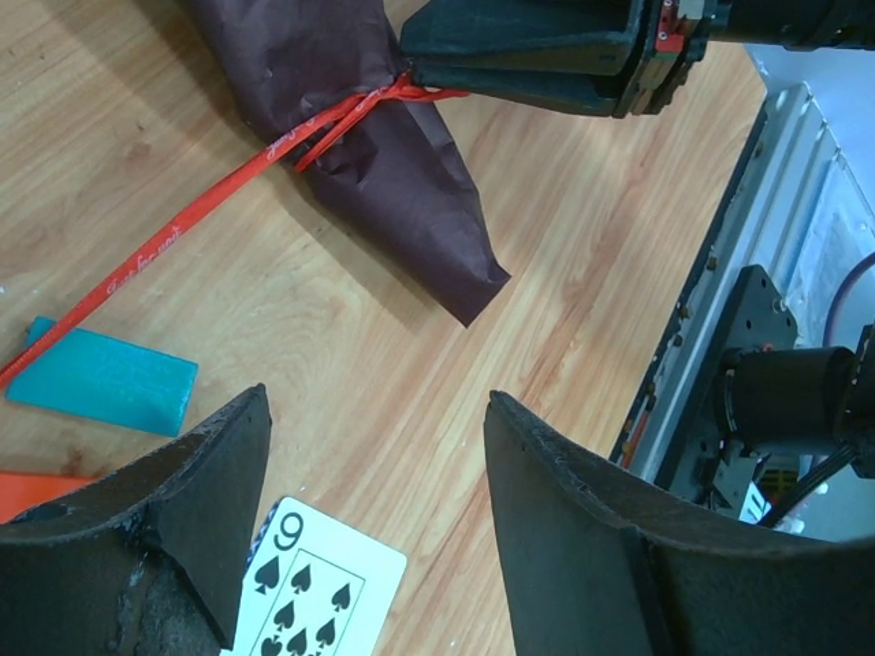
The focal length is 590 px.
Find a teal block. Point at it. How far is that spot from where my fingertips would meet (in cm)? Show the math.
Where the fingertips would meet: at (376, 402), depth ≈ 14.9 cm
Teal block: at (100, 379), depth ≈ 17.7 cm
Ahead = object depth - fingertip depth = 17.7 - 14.9 = 2.8 cm
Right of the fingertips ≈ -8.4 cm
Down from the fingertips ≈ -0.4 cm
Distance = sqrt(ahead^2 + right^2 + down^2) = sqrt(2.8^2 + (-8.4)^2 + (-0.4)^2) = 8.9 cm
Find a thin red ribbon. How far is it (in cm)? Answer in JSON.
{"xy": [341, 116], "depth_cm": 21.3}
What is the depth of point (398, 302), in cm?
25.4
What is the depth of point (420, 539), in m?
0.247
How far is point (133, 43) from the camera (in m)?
0.205
